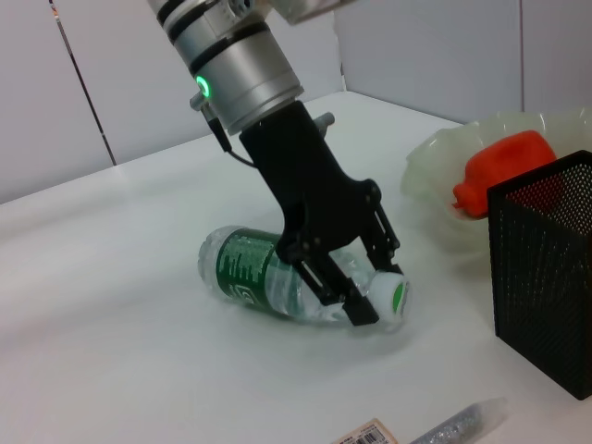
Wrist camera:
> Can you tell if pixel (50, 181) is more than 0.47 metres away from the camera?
Yes.
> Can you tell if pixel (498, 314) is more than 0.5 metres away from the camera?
No.
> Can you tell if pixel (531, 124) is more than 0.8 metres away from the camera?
No.
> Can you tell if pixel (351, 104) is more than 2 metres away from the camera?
No.
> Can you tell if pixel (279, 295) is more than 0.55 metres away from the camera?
No.
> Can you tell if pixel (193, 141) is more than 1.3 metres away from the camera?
No.
